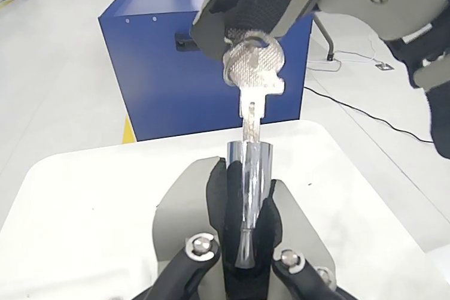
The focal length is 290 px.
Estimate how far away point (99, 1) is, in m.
4.033
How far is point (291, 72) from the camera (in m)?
0.623
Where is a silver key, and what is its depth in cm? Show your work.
Location: (254, 63)
Edges: (254, 31), (254, 141)
Size in pixels = 141 - 31 = 110 px
Real size ~ 4.8 cm
Distance = focal length * real size / size in pixels = 290 * 4.8 / 110 = 12.7 cm
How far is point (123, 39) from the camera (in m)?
0.535
